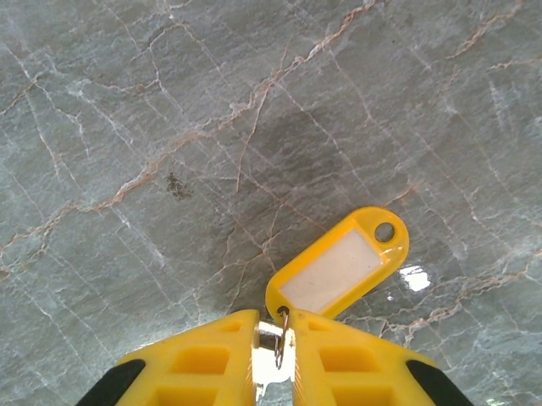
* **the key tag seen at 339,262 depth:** 98 mm
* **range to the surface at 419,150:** 95 mm
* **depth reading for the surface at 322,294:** 100 mm
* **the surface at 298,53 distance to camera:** 92 mm
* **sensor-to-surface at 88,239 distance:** 104 mm
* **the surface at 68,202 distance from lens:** 103 mm
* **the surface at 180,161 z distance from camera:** 99 mm
